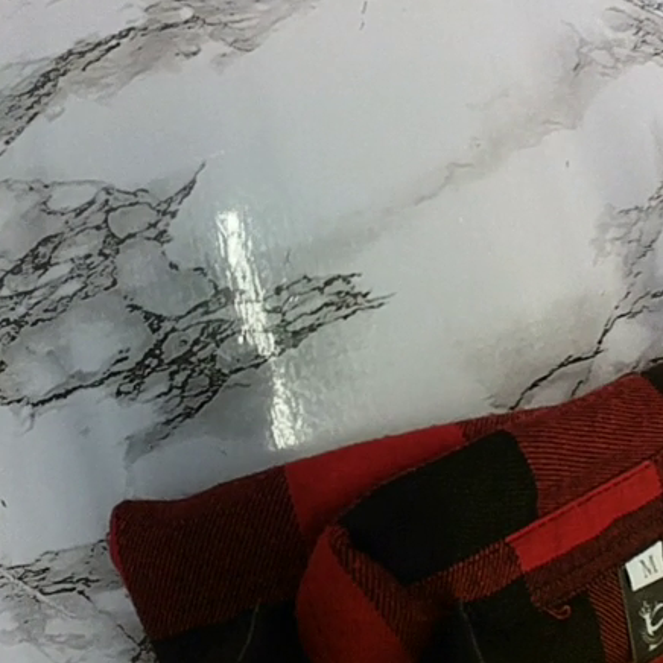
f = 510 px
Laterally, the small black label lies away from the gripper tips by 7.0 cm to the right.
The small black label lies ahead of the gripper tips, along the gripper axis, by 1.0 cm.
